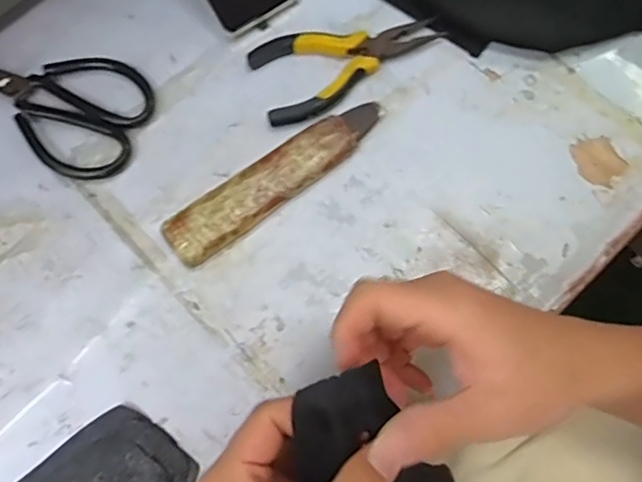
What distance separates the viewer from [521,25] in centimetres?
46.9

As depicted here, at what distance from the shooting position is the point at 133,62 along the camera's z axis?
473 mm

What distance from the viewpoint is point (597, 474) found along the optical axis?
48.0 centimetres

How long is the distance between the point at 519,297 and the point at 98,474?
321 mm

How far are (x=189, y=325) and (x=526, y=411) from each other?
0.242 m

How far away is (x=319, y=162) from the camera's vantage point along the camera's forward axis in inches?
17.27

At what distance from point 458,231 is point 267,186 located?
14.8cm

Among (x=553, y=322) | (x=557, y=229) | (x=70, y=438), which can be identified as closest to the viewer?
(x=553, y=322)

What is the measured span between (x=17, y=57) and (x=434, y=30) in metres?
0.339

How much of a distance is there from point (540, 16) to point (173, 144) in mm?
311

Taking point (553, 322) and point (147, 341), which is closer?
point (553, 322)

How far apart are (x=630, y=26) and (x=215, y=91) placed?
341 millimetres

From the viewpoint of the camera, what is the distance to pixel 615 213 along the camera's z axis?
44.6cm

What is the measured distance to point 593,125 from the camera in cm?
46.2

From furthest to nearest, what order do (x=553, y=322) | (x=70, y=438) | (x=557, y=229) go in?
1. (x=557, y=229)
2. (x=70, y=438)
3. (x=553, y=322)

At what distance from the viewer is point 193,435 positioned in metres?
0.403

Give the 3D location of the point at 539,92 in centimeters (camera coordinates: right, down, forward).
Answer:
(17.7, -12.0, 46.9)

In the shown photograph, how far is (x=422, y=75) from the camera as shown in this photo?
0.468 metres

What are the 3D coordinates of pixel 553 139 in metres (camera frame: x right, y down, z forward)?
(0.184, -0.080, 0.459)

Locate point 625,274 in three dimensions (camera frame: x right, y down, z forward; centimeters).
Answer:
(65.8, 7.1, 125.1)

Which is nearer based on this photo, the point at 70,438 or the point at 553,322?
the point at 553,322

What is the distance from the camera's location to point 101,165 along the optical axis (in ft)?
1.474

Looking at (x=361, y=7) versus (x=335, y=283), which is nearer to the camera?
(x=335, y=283)
